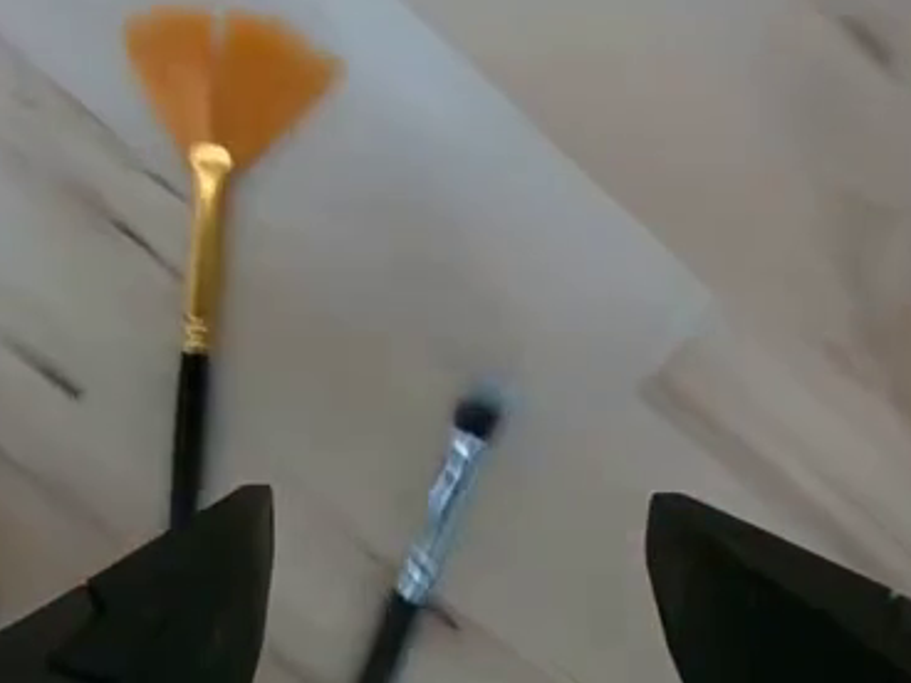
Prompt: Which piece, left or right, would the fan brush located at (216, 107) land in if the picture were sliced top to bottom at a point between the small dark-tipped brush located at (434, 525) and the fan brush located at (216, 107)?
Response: left

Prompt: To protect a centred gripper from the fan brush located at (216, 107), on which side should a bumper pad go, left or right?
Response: left

